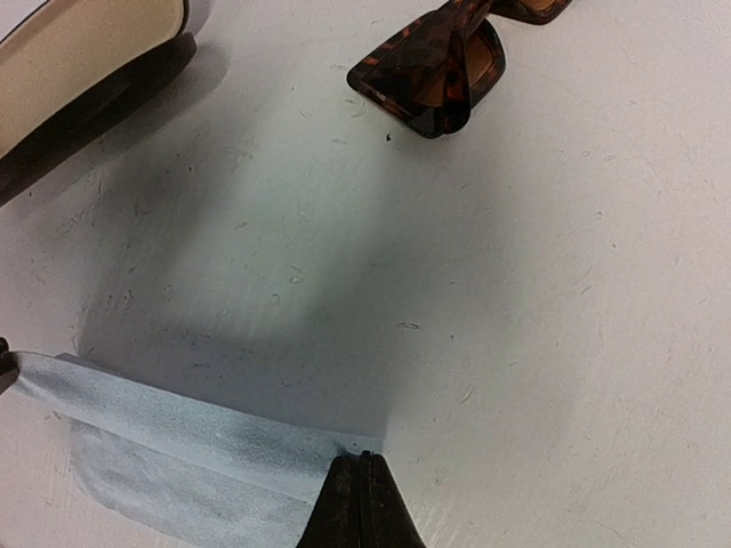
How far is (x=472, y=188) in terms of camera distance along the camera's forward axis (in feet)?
0.445

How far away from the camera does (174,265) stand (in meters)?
0.144

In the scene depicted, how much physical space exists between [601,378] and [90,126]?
20.9 centimetres

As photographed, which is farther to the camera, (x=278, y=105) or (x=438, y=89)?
(x=278, y=105)

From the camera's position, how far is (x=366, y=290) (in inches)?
5.32

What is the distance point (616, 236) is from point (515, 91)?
70mm

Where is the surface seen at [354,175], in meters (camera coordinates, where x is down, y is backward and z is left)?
(-0.036, -0.140, 0.001)

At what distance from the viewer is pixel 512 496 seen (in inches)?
4.76

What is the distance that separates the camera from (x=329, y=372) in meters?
0.133

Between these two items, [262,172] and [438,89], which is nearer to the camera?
[438,89]

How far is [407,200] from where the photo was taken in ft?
0.451

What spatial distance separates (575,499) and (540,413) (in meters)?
0.041

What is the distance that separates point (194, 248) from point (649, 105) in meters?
0.205

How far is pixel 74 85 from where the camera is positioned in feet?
0.499

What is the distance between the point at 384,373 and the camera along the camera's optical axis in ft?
0.431

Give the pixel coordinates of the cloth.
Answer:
[171, 457]

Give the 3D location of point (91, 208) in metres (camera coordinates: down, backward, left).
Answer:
(-0.031, -0.152, 0.123)
